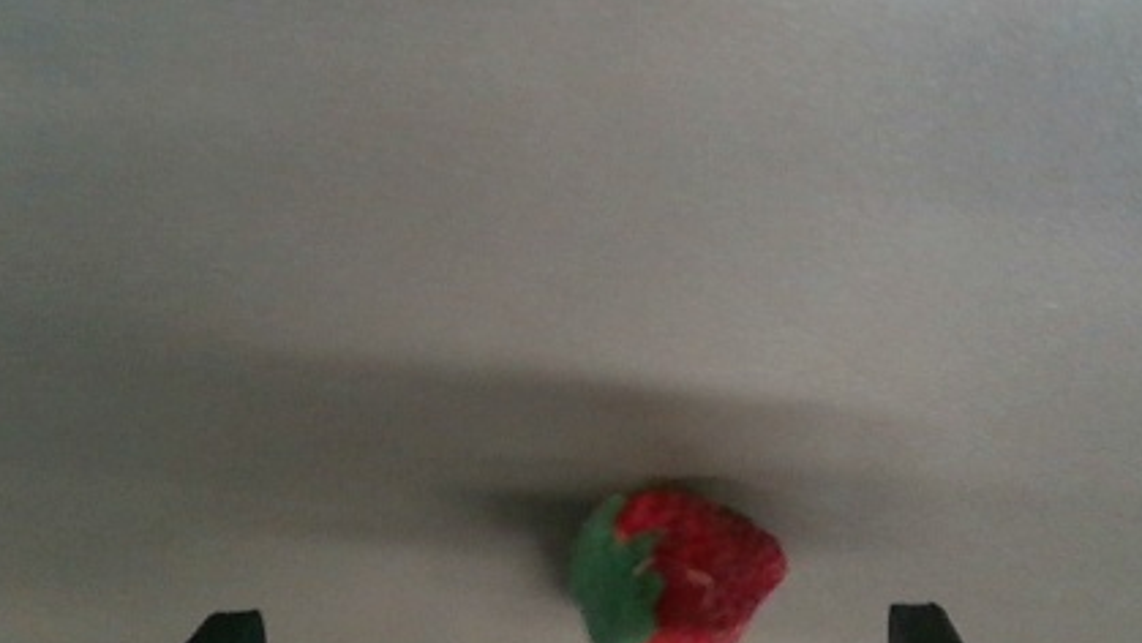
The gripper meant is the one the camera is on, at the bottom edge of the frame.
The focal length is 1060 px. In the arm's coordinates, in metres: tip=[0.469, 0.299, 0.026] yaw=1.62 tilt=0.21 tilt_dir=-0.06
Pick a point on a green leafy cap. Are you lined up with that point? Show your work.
Green leafy cap: at (614, 592)
Where the gripper would land: (586, 573)
Offset right in the image ≈ 0.005 m
Offset up in the image ≈ -0.001 m
Image right, in the arm's axes = (cos(yaw), sin(yaw)) = (cos(1.62), sin(1.62)) = (-0.049, 0.999)
Image up, in the arm's axes = (-sin(yaw), cos(yaw)) = (-0.999, -0.049)
Move = offset right · image right + offset up · image up = 0.005 · (-0.049, 0.999) + (-0.001) · (-0.999, -0.049) = (0.001, 0.005) m
Target = tip + move = (0.469, 0.299) + (0.001, 0.005) = (0.470, 0.304) m
Distance to move = √(0.001² + 0.005²) = 0.005 m
Lined up (within 0.02 m)? 0.005 < 0.02, so yes
